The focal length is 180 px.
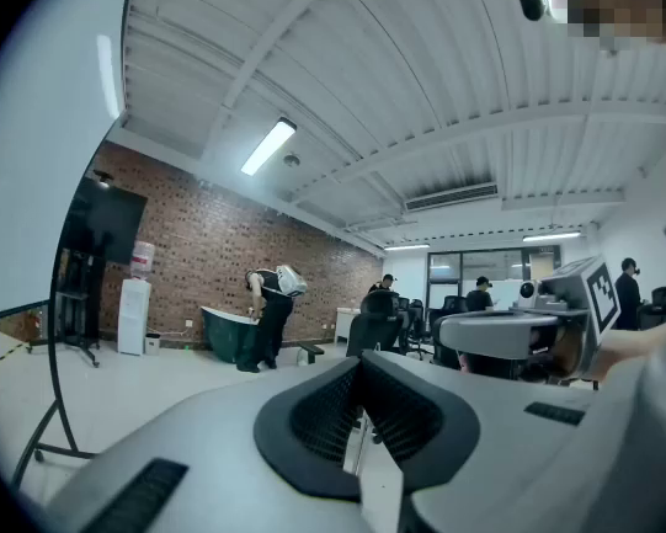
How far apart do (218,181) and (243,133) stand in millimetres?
859

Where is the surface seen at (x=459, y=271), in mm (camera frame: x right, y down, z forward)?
(3201, 134, 4066)

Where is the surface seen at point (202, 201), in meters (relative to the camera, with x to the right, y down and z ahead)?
(-1.900, -0.921, 2.375)

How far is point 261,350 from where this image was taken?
215.2 centimetres

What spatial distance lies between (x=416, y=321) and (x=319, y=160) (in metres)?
3.17

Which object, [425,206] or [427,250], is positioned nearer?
[425,206]

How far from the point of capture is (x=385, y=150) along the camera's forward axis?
76.46 inches

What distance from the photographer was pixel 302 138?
6.644 ft

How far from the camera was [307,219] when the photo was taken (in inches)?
144.58

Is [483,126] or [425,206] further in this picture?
[425,206]

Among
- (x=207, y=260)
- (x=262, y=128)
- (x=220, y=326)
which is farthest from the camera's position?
(x=207, y=260)

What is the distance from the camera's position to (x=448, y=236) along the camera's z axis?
13.835ft

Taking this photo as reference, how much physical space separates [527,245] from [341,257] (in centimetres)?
455.4

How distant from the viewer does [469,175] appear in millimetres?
2009

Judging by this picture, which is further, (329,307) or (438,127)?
(329,307)

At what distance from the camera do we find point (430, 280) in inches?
178.88

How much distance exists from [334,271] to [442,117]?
341.6 cm

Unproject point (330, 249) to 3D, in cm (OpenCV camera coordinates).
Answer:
(-5.8, -38.3, 411.4)

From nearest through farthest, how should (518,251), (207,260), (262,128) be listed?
(262,128)
(207,260)
(518,251)

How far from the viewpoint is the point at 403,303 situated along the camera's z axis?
2.34 meters

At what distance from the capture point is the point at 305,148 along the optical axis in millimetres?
2196

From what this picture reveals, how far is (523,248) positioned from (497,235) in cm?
74.8

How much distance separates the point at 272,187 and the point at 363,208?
176.0 cm
